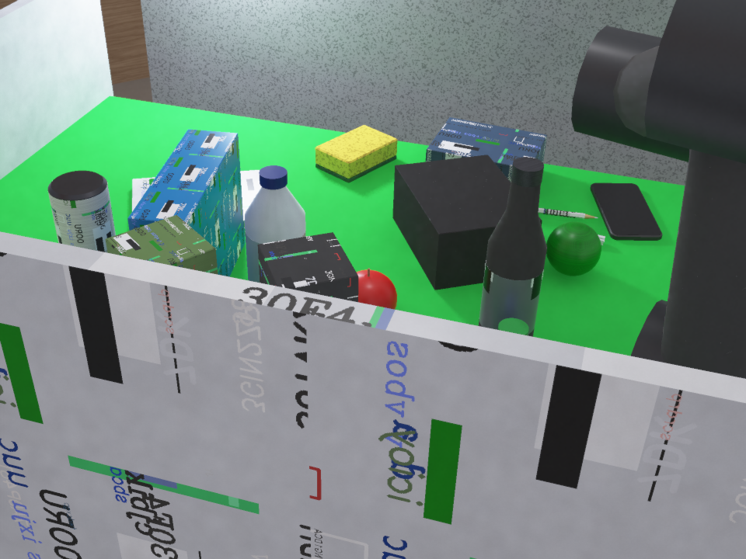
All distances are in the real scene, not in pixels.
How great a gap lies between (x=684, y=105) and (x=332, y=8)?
1109 mm

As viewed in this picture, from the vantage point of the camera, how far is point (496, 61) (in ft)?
4.936

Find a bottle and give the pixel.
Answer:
(516, 252)

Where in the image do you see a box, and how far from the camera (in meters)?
[450,215], 1.105 meters

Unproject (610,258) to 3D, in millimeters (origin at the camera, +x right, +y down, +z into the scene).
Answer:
(303, -27, 1185)

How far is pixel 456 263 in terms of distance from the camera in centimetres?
110.3

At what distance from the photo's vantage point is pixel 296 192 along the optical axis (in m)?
1.301

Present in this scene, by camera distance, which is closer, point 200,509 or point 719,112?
point 719,112

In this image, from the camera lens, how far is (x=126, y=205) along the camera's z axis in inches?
49.67

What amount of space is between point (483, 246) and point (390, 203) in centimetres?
22.4

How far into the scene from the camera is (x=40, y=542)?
0.742 m

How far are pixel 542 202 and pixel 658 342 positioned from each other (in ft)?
1.855

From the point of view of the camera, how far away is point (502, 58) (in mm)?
1498

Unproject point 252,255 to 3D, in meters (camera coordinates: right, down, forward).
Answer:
(-0.131, -0.026, 1.018)

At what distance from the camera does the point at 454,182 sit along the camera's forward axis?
1172 mm

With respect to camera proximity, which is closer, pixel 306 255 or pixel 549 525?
pixel 549 525

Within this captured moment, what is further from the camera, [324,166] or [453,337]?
[324,166]

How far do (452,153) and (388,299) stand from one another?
338 millimetres

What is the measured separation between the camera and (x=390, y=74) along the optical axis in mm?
1570
